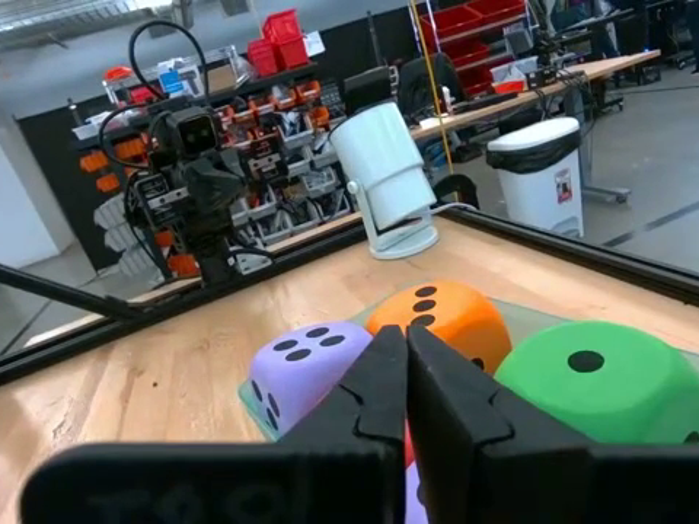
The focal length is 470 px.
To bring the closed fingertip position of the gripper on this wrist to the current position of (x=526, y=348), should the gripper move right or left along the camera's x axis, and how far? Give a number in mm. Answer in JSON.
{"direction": "right", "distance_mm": 86}

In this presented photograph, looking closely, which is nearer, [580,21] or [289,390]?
[289,390]

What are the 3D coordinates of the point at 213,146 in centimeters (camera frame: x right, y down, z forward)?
(-16.8, -14.3, 58.1)

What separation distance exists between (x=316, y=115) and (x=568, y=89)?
133.4cm

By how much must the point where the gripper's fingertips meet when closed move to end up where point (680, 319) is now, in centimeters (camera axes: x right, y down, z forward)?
(24.7, 2.5, 25.1)

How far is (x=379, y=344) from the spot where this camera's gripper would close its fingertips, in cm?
1.8

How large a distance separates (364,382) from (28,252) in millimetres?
5646

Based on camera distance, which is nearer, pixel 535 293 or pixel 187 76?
pixel 535 293

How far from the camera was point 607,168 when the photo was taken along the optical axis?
3.18m

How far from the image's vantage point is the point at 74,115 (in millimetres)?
3563

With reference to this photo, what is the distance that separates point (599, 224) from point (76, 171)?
362.7 centimetres

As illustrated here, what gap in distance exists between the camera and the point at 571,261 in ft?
1.64

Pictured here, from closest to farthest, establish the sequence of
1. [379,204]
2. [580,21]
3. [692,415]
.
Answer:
[692,415] < [379,204] < [580,21]

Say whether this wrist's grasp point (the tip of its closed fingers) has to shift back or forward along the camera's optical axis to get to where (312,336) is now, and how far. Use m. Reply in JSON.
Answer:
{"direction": "forward", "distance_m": 0.221}

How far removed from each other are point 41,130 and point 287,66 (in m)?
2.43

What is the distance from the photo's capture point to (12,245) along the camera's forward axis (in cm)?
466.4

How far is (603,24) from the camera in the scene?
4.23 m

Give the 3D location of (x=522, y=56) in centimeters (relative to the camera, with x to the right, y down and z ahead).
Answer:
(110.3, -131.8, 298.4)

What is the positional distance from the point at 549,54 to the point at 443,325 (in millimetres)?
3072

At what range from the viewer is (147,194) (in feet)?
1.74

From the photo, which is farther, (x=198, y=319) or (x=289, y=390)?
(x=198, y=319)

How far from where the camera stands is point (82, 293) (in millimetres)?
685

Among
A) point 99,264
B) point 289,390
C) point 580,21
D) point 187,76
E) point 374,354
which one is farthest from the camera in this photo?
point 580,21

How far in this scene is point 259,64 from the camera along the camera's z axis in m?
2.21

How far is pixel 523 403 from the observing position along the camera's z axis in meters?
0.07

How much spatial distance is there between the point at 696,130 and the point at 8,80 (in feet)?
18.95

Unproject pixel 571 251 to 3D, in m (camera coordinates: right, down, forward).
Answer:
(0.239, -0.012, 0.501)
